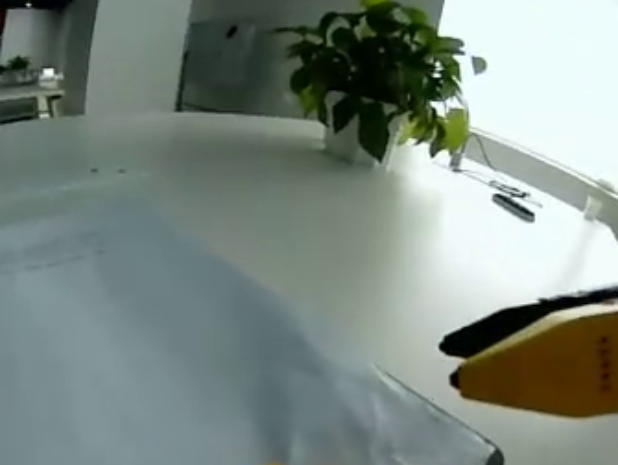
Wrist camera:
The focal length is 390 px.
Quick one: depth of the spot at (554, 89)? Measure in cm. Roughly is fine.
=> 181 cm
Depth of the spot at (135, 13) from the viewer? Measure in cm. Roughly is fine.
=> 220 cm
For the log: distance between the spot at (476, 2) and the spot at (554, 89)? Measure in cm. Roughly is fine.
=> 72 cm
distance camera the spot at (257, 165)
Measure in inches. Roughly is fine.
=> 22 in
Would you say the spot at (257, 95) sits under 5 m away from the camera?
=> yep
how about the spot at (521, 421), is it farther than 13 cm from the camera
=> yep
